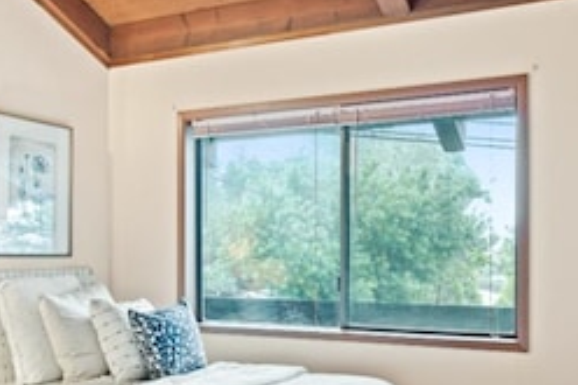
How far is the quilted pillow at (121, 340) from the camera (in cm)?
366.2
